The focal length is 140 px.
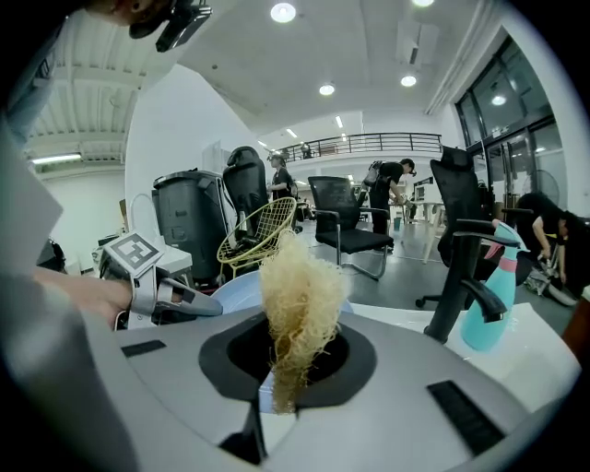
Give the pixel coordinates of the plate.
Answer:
[236, 287]

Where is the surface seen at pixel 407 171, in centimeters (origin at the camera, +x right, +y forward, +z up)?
(156.8, 149.6, 87.6)

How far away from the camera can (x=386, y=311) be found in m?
0.219

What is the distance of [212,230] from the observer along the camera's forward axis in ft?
3.537

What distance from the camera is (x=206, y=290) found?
0.953 metres

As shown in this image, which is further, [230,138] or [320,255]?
[230,138]

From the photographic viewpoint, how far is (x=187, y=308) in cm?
14.7

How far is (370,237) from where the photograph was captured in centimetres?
97.0

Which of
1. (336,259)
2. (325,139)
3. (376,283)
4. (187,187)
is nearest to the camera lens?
(187,187)

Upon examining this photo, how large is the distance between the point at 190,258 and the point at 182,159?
2.081 metres

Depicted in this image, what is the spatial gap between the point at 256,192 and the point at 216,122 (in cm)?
254.0

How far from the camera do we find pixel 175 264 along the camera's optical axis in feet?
1.618

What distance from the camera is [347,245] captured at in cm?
83.0

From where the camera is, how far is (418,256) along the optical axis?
56.98 inches

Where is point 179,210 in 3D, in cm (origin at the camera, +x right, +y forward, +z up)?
(-88.9, 89.6, 19.5)

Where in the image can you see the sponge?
[300, 304]

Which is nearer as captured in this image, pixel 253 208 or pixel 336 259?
pixel 253 208

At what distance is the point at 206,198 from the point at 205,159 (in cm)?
168.3

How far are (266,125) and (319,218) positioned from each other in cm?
667.3
